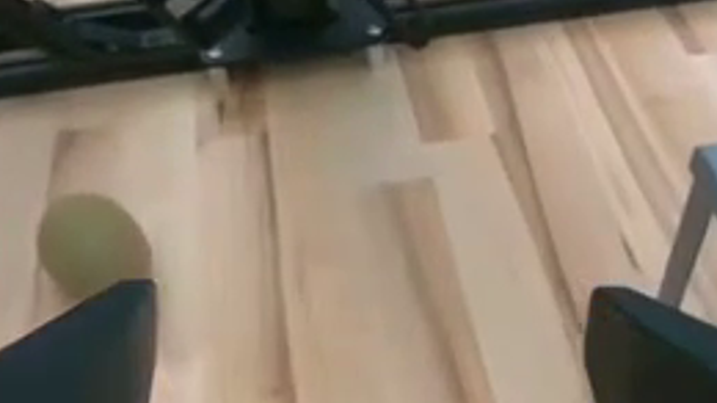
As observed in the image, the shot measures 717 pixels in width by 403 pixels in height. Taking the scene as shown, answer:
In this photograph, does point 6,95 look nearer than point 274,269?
No

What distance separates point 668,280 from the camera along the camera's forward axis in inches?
14.47

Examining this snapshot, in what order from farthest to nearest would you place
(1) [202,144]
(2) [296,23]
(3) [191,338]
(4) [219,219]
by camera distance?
(2) [296,23], (1) [202,144], (4) [219,219], (3) [191,338]

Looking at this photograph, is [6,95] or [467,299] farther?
[6,95]

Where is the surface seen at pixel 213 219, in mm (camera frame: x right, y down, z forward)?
(-85, 10, 517)

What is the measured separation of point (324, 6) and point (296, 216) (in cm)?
16.4

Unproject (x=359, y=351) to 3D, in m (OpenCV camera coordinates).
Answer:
(0.000, 0.074, 0.450)

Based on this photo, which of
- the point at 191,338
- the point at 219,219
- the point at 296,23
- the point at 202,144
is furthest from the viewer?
the point at 296,23

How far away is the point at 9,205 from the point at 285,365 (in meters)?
0.212

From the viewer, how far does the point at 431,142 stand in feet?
1.808

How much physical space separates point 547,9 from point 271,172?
0.763ft

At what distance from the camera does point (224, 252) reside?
19.62 inches

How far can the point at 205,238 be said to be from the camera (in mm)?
507

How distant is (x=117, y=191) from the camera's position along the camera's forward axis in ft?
1.758

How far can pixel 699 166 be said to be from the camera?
1.047 feet

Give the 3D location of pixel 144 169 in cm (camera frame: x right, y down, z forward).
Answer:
(-13.3, -2.0, 54.8)

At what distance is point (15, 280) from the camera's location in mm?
493

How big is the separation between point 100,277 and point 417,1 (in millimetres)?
299

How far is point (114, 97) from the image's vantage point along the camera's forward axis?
599 mm

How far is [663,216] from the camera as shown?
50.1cm

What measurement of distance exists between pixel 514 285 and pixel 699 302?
9.1 cm

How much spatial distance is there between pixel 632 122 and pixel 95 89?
0.355m

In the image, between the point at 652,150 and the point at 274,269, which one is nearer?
the point at 274,269
